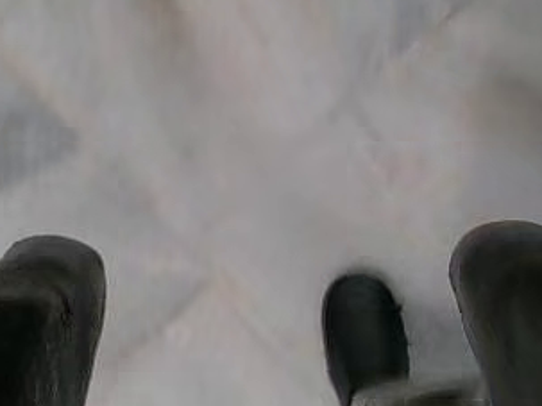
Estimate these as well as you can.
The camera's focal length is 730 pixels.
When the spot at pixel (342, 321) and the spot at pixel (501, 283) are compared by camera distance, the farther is the spot at pixel (342, 321).
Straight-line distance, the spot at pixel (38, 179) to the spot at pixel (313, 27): 28cm.
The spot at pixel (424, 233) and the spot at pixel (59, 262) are 56cm apart.
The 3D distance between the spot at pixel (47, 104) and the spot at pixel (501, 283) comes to 61cm.
